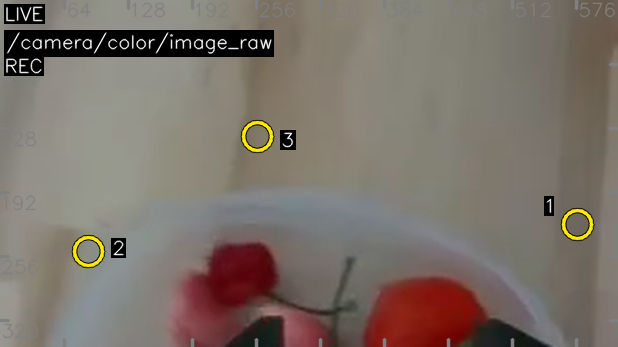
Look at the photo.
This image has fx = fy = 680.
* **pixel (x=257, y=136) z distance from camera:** 283 mm
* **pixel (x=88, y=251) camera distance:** 291 mm
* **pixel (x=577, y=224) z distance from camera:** 229 mm
